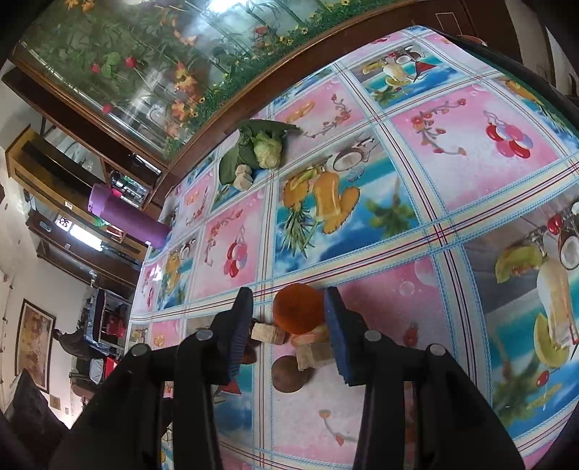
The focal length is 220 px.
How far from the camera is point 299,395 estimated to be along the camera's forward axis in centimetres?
12.3

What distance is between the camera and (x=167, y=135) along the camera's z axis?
1.151m

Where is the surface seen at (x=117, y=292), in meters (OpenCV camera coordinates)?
(-3.129, 0.990, 3.131)

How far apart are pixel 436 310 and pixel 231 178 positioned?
0.315 metres

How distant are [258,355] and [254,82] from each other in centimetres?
111.9

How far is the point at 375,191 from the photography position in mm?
161

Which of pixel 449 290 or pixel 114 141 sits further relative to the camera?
pixel 114 141

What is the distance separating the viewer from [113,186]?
4.685ft

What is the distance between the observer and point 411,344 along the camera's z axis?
0.322 ft

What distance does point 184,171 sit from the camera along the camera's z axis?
1.313 meters

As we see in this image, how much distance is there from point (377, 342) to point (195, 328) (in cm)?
22.1

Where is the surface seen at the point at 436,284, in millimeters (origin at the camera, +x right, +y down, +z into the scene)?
(85, 26, 104)

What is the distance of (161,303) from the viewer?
0.331 metres

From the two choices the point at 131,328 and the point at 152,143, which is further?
the point at 152,143

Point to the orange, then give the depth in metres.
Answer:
(299, 309), 0.129 metres

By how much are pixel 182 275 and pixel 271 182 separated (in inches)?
7.74

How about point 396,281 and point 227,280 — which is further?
point 227,280

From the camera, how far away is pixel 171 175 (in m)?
1.321
